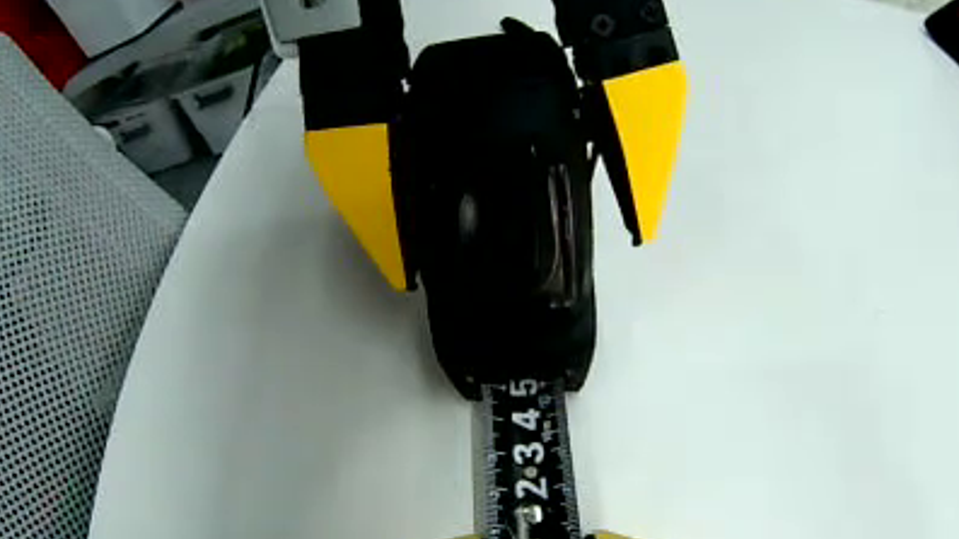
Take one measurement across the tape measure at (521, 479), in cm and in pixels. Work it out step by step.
True size ≈ 2.4 cm
Edge pixels: (482, 484), (574, 473)
Size in the image = √((574 - 482)² + (484 - 473)²) = 93 px
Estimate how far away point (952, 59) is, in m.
0.317
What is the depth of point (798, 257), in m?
0.188
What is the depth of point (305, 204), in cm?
22.6
